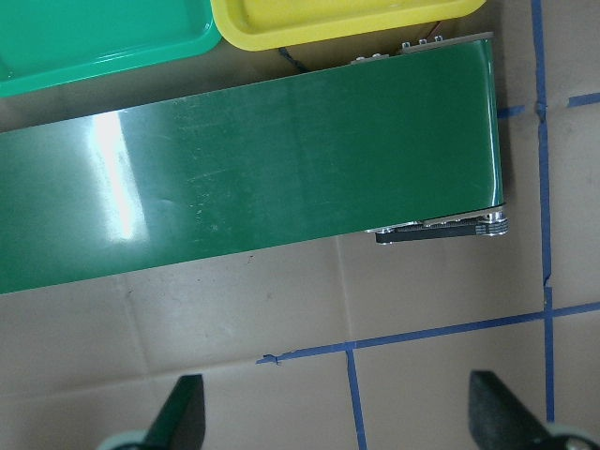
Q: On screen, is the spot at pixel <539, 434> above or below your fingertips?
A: The spot at pixel <539, 434> appears below the fingertips in the image.
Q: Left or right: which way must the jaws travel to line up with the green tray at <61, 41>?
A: That's left.
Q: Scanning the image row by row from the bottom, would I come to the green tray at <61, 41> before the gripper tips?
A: No.
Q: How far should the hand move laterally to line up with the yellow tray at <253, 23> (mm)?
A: 61 mm left.
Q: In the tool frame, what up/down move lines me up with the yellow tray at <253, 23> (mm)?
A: You'd move 232 mm up.
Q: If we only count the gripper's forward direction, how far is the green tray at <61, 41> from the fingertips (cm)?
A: About 29 cm, forward only.
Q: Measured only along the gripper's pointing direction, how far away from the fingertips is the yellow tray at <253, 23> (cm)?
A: Approx. 29 cm.
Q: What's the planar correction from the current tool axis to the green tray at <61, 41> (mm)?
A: You'd move 254 mm left and 216 mm up.
